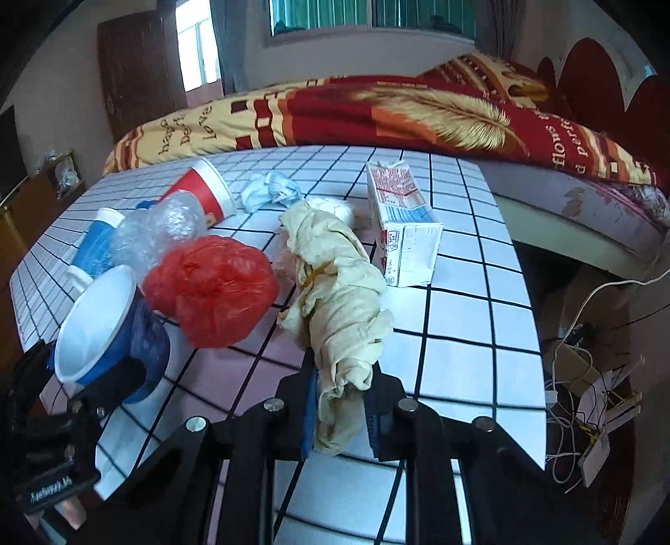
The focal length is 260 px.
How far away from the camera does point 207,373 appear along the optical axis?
0.444 feet

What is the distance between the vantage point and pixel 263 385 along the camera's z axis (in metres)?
0.130

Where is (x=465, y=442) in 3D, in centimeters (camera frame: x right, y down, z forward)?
(3.9, 4.7, 6.2)

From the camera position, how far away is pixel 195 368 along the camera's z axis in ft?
0.452

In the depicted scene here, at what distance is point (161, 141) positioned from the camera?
1.651 ft

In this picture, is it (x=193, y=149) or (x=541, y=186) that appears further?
(x=193, y=149)

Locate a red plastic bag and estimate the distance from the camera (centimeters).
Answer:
(213, 289), 12.9 centimeters

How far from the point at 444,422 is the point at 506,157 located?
469mm

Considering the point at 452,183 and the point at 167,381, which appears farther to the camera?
the point at 452,183

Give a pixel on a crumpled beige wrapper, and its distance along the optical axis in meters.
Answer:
(338, 302), 0.104 meters

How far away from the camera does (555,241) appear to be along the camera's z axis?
430 millimetres

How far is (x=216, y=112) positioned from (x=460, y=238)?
571 mm

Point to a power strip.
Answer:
(595, 459)

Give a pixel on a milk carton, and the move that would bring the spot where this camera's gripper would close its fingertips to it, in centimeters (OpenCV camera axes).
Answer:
[402,227], offset (3.5, -7.1, 0.7)

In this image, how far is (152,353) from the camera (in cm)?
11.6

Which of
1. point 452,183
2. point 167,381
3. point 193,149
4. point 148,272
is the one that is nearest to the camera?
point 167,381

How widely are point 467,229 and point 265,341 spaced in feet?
0.646

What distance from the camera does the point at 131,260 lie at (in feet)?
0.520

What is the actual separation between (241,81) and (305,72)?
1.708ft

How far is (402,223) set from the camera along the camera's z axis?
0.451 feet

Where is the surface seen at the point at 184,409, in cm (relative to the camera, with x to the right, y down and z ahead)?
(-8.9, 7.0, 11.9)
